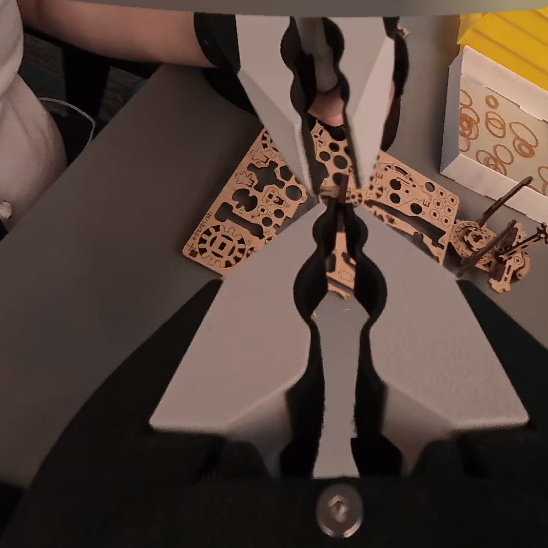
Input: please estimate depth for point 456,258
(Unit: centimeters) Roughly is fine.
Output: It's 33 cm away.
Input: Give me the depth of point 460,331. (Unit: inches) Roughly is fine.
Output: It's roughly 3 in from the lens.
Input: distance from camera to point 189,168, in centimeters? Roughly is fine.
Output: It's about 30 cm away.
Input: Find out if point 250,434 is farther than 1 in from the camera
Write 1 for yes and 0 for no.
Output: 1
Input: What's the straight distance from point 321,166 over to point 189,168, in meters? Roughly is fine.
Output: Roughly 0.10 m.
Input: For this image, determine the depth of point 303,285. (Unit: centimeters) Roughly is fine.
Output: I'd say 10 cm.
